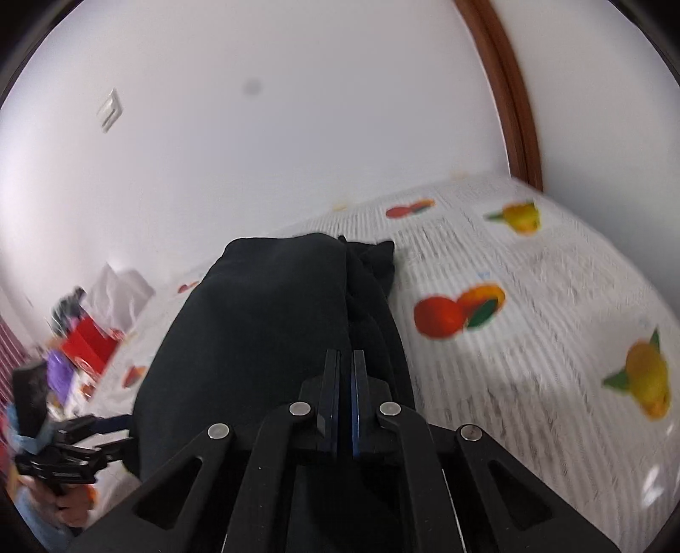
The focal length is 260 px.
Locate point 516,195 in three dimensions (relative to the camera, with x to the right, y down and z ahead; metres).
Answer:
(0.254, -0.140, 0.313)

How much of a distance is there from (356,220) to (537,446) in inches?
15.59

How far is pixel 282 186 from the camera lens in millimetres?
483

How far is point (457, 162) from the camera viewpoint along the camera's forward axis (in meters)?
0.43

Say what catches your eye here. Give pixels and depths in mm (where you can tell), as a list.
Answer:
- garment (264, 323): 195 mm
- white bag (123, 285): 576 mm
- red box (86, 345)

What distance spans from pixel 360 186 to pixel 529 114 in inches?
14.17

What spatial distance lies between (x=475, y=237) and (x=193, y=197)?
556mm

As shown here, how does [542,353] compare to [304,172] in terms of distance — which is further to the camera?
[304,172]

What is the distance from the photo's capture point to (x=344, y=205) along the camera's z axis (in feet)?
1.65

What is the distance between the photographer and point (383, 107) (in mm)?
382

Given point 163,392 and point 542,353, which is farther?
point 163,392

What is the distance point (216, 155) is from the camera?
0.44 metres

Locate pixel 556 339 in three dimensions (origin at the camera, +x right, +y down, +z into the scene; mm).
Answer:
(155, 36, 145)

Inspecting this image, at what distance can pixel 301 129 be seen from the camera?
414 mm

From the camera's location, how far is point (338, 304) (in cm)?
18.5

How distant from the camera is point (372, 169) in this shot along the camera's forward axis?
0.46m

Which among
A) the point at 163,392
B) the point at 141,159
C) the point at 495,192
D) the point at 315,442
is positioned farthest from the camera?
the point at 141,159

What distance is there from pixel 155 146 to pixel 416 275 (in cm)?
60.4
